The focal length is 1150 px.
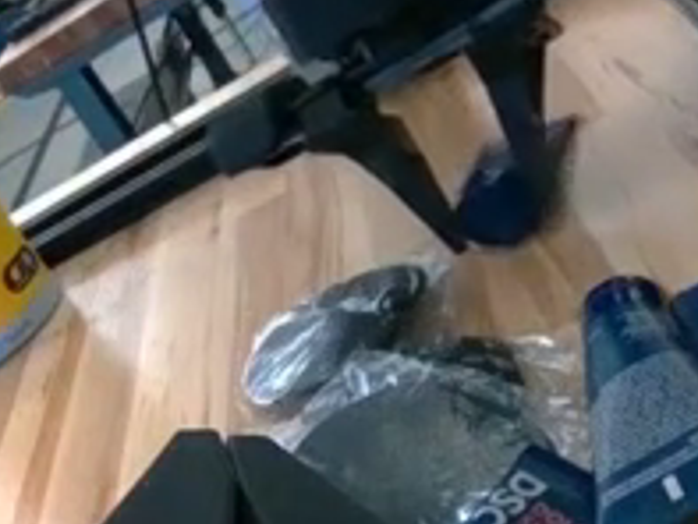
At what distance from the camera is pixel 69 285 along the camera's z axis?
2.453 ft

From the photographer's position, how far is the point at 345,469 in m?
0.39

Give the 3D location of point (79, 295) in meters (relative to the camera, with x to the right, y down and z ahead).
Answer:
(-0.174, 0.021, 0.722)

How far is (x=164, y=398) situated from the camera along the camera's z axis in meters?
0.55

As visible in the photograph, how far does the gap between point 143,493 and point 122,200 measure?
0.71 m

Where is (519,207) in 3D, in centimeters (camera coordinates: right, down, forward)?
(6.6, -2.2, 49.2)

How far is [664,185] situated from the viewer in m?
0.48

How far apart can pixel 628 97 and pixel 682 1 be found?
7.3 centimetres

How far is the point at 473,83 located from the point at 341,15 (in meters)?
0.25

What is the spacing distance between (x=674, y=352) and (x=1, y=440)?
1.255ft

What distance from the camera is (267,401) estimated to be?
1.535 feet

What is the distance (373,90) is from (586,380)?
17.5cm

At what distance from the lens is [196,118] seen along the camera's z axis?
2.808 feet

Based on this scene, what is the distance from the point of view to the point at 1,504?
53.7cm

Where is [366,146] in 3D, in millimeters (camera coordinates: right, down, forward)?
(5, -48, 495)

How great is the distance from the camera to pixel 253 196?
707 mm

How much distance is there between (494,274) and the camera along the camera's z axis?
1.609ft
